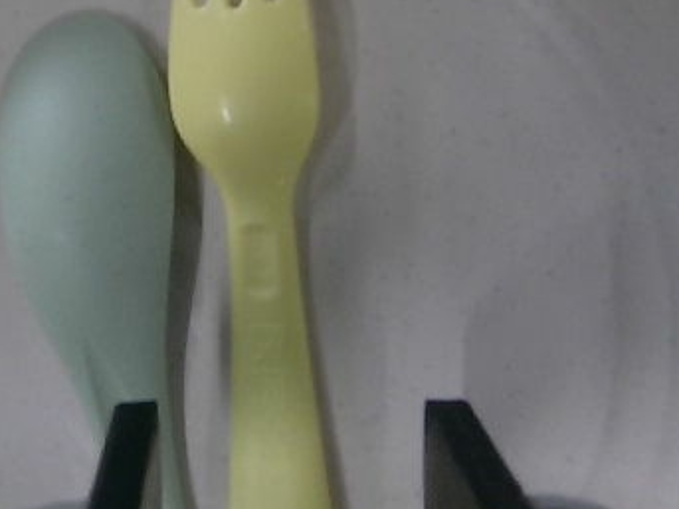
Q1. If objects in the photo were listed from top to bottom, which of the spoon at <84, 121> or the slim pale-yellow plastic fork at <242, 32> would come earlier?
A1. The slim pale-yellow plastic fork

Q2. If this photo were turned upside down, would the spoon at <84, 121> show up to the left or right of the slim pale-yellow plastic fork at <242, 32>?
A2. Right

Q3. With zero at the image's left edge, would a horizontal ruler reading at the spoon at <84, 121> exceed one at the slim pale-yellow plastic fork at <242, 32>?
A3. No

Q4. If you stood beside the camera facing the same way as the lens, which side is the round off-white plate at <567, 230> on, right or left?
A4. Right

